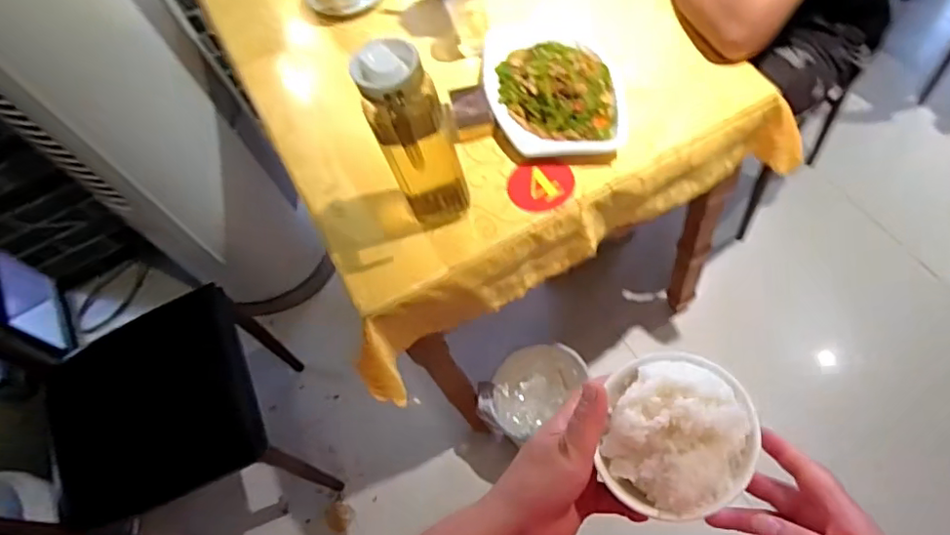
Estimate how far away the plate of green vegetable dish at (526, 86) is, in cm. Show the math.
Edges: (483, 92), (623, 92)
Physical span ≈ 20.7 cm
Span in the image = 623 - 483 = 140 px
Focal length ≈ 580 px
Distance = focal length * physical span / span in the image = 580 * 20.7 / 140 = 85.8 cm
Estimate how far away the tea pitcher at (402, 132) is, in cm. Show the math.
Edges: (370, 41), (457, 217)
Physical span ≈ 24.0 cm
Span in the image = sqrt((457 - 370)^2 + (217 - 41)^2) = 196 px
Distance = focal length * physical span / span in the image = 580 * 24.0 / 196 = 71.0 cm
